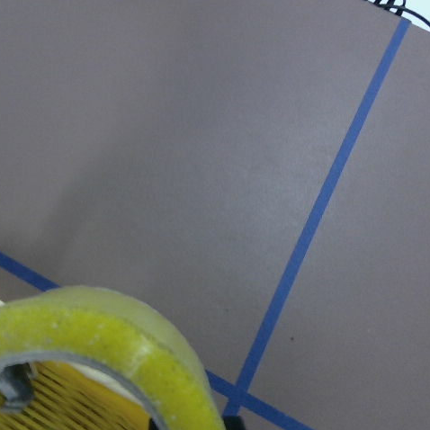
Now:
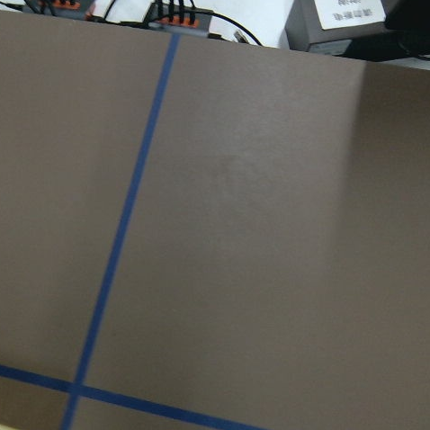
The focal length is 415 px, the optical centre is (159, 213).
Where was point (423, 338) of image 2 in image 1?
out of view
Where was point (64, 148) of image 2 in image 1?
[265, 89]
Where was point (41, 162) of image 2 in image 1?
[235, 94]
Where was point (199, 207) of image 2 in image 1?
[409, 207]
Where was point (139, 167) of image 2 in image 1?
[348, 139]
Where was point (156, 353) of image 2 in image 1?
[325, 361]
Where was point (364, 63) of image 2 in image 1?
out of view
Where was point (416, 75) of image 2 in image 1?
out of view
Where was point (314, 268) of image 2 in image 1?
out of view
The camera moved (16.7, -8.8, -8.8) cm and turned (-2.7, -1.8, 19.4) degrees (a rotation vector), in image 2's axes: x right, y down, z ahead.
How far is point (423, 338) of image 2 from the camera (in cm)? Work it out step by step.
Match in image 1: out of view, so can't triangulate
Depth by eye ≈ 39.1 cm
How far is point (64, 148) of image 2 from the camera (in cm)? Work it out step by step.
Match in image 1: (265, 89)
Lens distortion: small
Corrected for the turn = (265, 89) rotated by (2.7, 1.8, -19.4) degrees = (229, 35)
Shift in x = 229 − 64 = 165 px
Pixels from centre = 229 − 159 = 70 px
Depth = (focal length × move right − pixels from centre × move ahead) / shift = (415 × 16.7 − 70 × (-8.8)) / 165 = (6930.5 − (-616)) / 165 = 7546.5 / 165 = 45.7 cm
